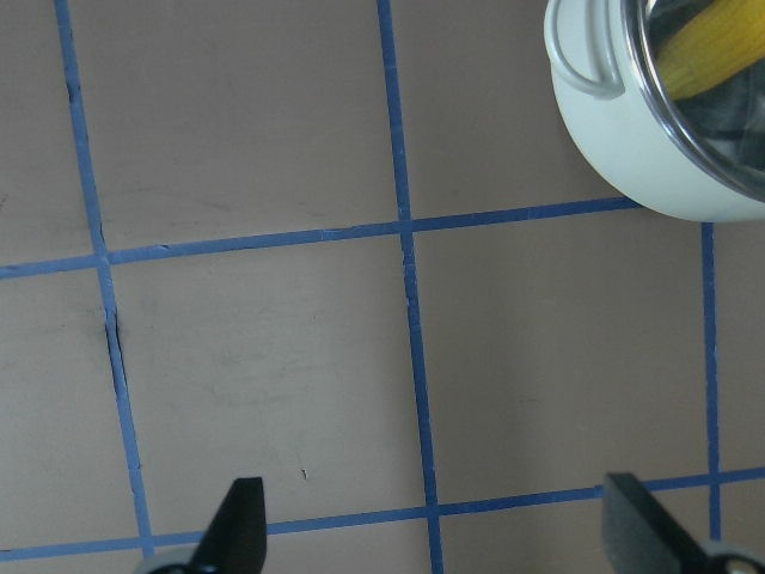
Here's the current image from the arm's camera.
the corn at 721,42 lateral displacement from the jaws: 0.20 m to the right
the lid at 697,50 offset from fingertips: 0.18 m to the right, then 0.19 m up, then 0.20 m forward
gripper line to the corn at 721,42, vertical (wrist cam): 0.19 m up
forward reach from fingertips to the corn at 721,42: 0.20 m
